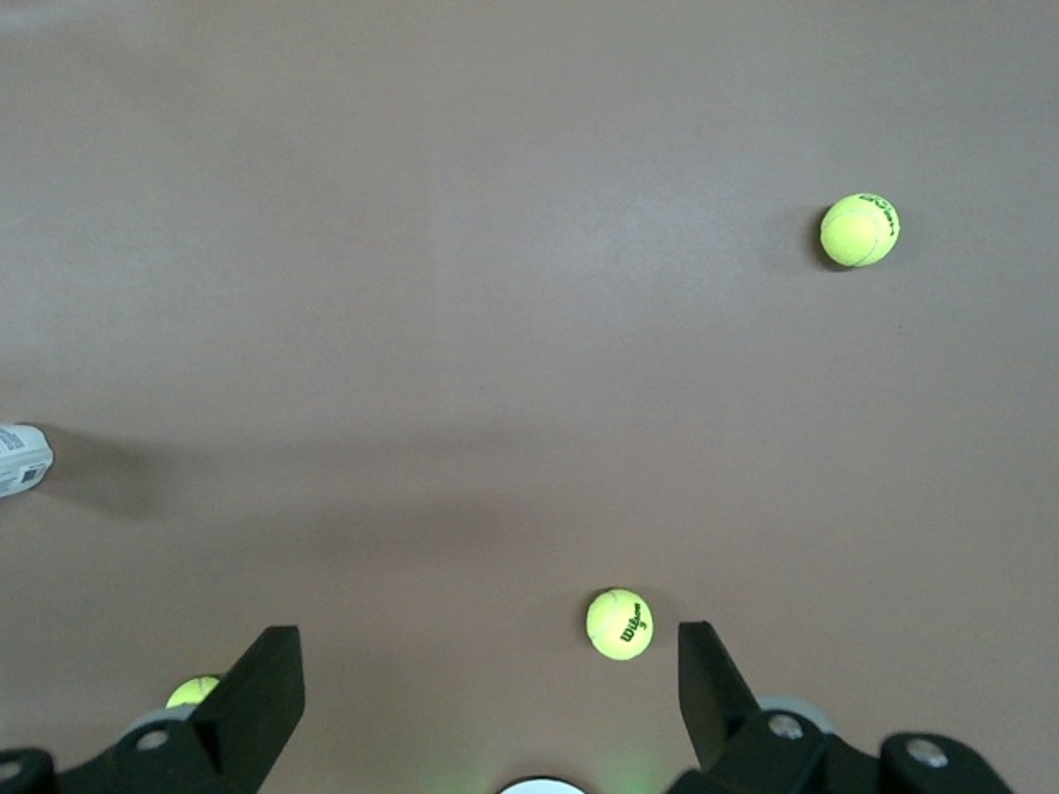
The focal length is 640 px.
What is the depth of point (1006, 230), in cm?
63.1
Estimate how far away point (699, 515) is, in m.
0.68
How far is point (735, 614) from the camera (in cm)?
69.1
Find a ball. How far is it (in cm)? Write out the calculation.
Position in the image: (857, 227)
Edges: (860, 194), (860, 265)
Apparent size = 265 - 194 = 71 px
Physical size: about 6.4 cm
Distance from the camera = focal length * physical size / apparent size = 640 * 6.4 / 71 = 57.7 cm
